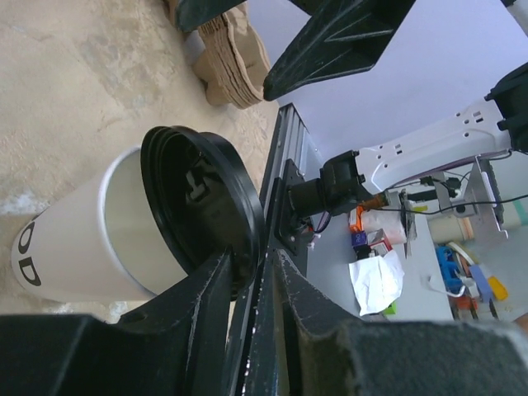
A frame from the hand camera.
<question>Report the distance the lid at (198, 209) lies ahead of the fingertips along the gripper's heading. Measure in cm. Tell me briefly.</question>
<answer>Close to 3.0 centimeters.</answer>
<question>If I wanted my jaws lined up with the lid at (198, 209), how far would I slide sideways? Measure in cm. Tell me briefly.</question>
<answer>My estimate is 2.9 centimeters to the left.</answer>
